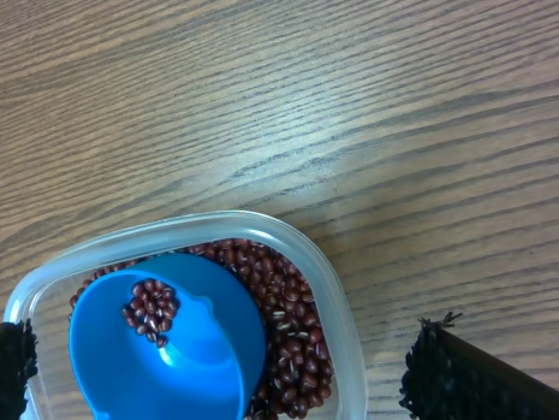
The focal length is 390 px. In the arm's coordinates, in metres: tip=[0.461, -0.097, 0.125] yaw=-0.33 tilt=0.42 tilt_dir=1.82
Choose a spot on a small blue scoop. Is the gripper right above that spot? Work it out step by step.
Small blue scoop: pixel (188, 379)
Going straight down, the gripper lands at: (272, 263)
Gap right in the image ≈ -0.043 m
Gap up in the image ≈ -0.066 m
Image right, in the arm's axes = (cos(yaw), sin(yaw)) = (cos(-0.33), sin(-0.33)) = (0.946, -0.324)
Image up, in the arm's axes = (-sin(yaw), cos(yaw)) = (0.324, 0.946)
Move = gap right × image right + gap up × image up = -0.043 × (0.946, -0.324) + (-0.066) × (0.324, 0.946) = (-0.062, -0.049) m
Goal = tip + move = (0.461, -0.097) + (-0.062, -0.049) = (0.399, -0.146) m
Distance to move = √((-0.062)² + (-0.049)²) = 0.079 m
Lined up (within 0.02 m)? 0.079 ≥ 0.02, so no
